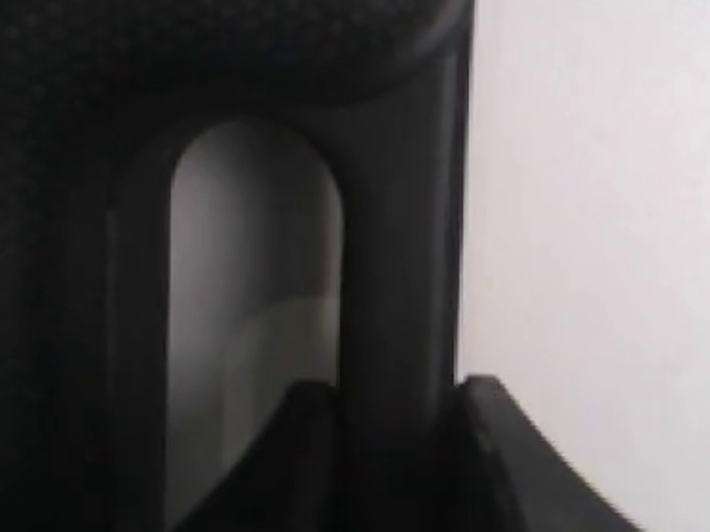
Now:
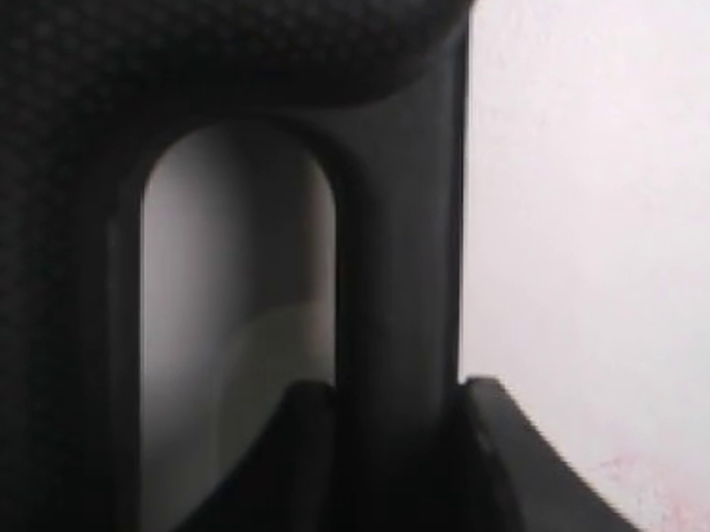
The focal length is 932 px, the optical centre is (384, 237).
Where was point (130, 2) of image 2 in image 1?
moved
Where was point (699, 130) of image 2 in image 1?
out of view
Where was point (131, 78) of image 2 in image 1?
moved
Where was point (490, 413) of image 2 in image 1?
on the gripper
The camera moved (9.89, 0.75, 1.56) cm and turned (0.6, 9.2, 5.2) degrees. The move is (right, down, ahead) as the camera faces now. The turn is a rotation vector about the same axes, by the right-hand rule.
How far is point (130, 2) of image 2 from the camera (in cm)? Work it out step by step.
Same point in image 1: it moved, so can't triangulate
Estimated depth ≈ 7.8 cm
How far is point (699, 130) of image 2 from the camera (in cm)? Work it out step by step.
Same point in image 1: out of view, so can't triangulate
Estimated depth ≈ 13.8 cm
